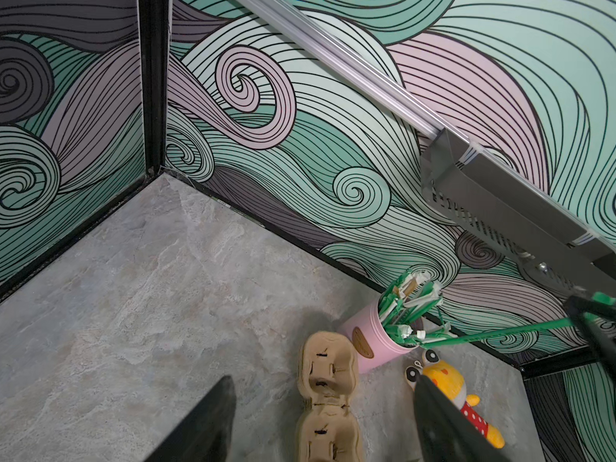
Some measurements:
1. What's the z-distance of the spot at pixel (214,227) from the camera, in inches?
About 23.4in.
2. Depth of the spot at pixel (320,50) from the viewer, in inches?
About 15.8in.
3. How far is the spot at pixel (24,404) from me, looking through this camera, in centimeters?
About 33.8cm.
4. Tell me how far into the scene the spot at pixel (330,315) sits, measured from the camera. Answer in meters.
About 0.580m.
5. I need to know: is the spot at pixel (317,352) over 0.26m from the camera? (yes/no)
Yes.
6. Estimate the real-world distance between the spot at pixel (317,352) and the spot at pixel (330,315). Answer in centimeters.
About 11.2cm.
